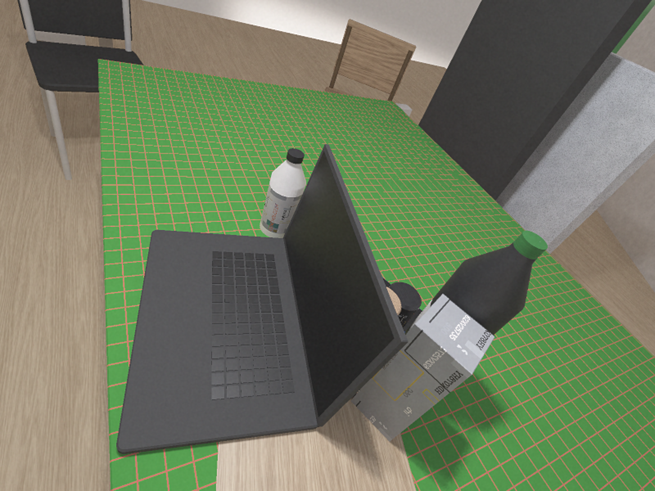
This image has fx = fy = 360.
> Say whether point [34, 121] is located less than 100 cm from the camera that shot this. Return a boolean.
False
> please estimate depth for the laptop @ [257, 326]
55.7 cm.
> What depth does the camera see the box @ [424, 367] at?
40.9 cm.
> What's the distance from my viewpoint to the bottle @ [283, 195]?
65.3 cm.
